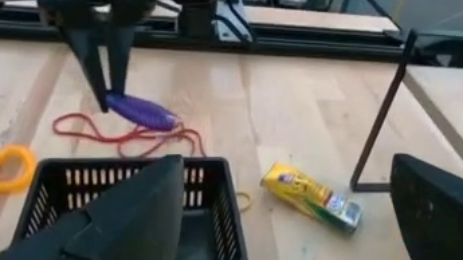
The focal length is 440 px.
**What gripper opening do I need for the yellow crayon pack near 287,182?
[1] 3.0cm
[2] 1.8cm**
1

**Length of the yellow crayon pack near 287,182 (longest side)?
[1] 17.7cm
[2] 9.1cm
[3] 4.7cm**
2

**Need depth of the yellow crayon pack near 287,182 from the camera.
[1] 19.7cm
[2] 83.5cm
[3] 40.6cm
[4] 9.6cm**
3

